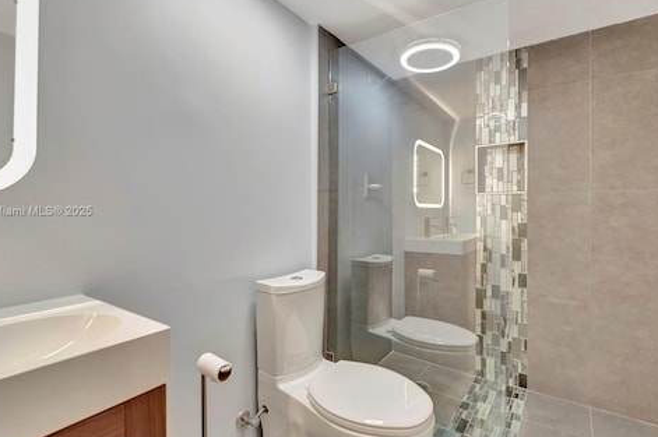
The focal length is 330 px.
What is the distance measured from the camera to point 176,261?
134 centimetres

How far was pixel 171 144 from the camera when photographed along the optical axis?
51.7 inches

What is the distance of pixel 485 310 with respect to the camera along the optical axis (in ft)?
5.56

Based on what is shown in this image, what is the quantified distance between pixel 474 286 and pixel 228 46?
166 centimetres

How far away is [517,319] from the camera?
5.60 feet

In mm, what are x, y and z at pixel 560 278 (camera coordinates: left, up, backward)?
(-1423, -366, -1908)

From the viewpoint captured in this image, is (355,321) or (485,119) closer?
(485,119)

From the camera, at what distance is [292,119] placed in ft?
5.91

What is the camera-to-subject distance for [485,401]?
63.2 inches

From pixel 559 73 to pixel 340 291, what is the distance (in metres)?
1.87

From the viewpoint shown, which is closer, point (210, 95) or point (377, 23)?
point (210, 95)

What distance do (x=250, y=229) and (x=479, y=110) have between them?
4.15ft

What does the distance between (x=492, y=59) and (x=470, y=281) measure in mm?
1128

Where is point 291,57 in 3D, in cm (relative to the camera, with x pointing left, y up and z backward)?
(19, 85, -179)

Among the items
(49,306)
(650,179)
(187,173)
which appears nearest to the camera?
(49,306)

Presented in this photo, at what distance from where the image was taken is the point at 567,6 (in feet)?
5.16

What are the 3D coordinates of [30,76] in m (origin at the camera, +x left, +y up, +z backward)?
(0.82, 0.40, -1.01)

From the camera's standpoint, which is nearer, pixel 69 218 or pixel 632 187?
pixel 69 218

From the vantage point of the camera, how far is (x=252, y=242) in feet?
5.29

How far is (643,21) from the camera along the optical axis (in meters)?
1.63

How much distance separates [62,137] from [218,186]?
52cm

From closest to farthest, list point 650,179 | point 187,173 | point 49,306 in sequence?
point 49,306 < point 187,173 < point 650,179

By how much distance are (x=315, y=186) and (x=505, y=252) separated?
109 cm
